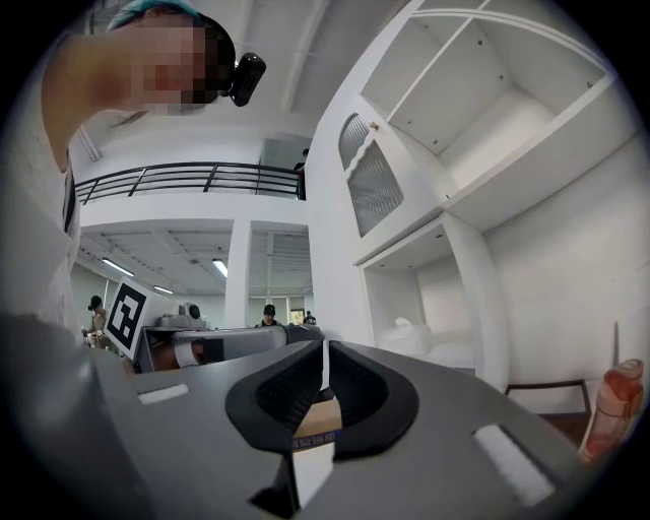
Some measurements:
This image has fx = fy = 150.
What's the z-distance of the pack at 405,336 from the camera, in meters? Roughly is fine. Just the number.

0.3

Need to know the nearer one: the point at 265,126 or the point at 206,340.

point at 206,340

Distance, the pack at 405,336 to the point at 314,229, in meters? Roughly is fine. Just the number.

1.7

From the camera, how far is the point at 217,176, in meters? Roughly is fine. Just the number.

2.2

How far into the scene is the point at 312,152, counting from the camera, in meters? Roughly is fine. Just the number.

2.2

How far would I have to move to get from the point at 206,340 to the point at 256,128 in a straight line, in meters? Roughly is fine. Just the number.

4.4

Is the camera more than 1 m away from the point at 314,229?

Yes.

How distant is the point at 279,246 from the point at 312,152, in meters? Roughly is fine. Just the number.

1.7

